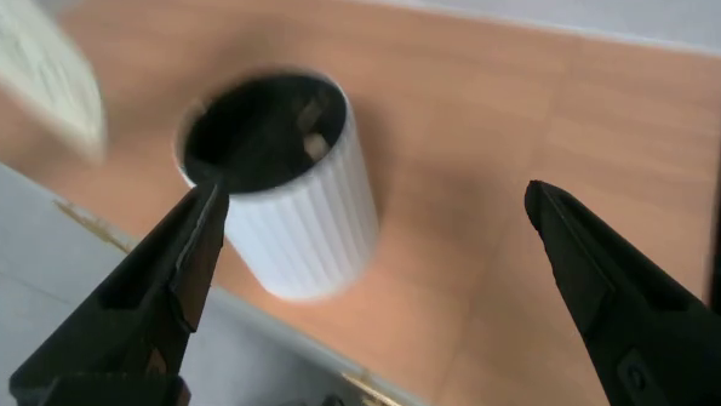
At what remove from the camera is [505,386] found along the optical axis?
1.246 feet

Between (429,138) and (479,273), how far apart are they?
0.209m

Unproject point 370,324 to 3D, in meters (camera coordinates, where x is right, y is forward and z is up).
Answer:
(0.010, 0.428, -0.130)

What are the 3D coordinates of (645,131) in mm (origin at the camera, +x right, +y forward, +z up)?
(370, 520, 93)

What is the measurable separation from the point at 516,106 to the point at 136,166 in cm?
59.0

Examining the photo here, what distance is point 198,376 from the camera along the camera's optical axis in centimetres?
126.5

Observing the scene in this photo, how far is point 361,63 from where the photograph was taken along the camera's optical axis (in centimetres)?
67.8

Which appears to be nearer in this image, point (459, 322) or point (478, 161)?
point (459, 322)

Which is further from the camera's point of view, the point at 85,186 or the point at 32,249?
the point at 32,249

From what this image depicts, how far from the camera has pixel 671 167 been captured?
483mm

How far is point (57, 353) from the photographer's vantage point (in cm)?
6.2

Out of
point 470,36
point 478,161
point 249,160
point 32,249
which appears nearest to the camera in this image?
point 249,160

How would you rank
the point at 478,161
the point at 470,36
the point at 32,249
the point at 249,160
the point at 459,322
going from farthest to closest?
the point at 32,249 > the point at 470,36 > the point at 478,161 > the point at 459,322 > the point at 249,160

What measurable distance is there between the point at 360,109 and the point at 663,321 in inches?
22.19

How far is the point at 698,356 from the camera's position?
0.219ft

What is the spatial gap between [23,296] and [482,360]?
1.237 m

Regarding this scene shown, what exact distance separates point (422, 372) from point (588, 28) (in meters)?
0.594

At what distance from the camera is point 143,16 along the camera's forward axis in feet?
2.962

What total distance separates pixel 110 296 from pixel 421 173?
47.6 cm

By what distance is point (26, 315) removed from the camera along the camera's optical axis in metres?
1.076

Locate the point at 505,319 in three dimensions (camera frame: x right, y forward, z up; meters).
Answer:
(0.150, 0.413, -0.120)

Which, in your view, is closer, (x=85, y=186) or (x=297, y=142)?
(x=297, y=142)

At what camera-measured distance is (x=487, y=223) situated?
1.560ft
